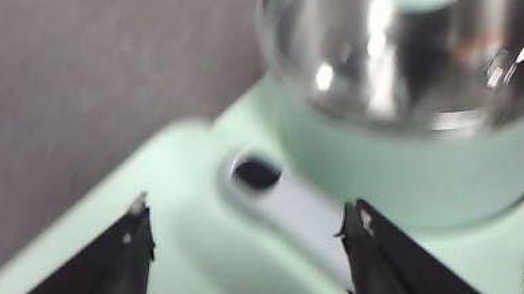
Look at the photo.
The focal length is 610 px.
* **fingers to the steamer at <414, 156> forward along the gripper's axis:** 0.131 meters.
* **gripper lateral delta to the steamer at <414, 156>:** 0.071 meters right.
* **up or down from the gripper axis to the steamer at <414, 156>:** Down.
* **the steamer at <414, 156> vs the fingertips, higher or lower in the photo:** Higher.
